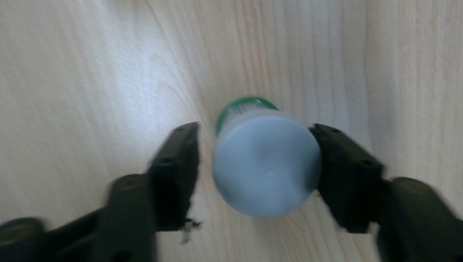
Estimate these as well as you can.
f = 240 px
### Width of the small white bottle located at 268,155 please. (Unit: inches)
1.4

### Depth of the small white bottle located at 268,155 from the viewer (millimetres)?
85

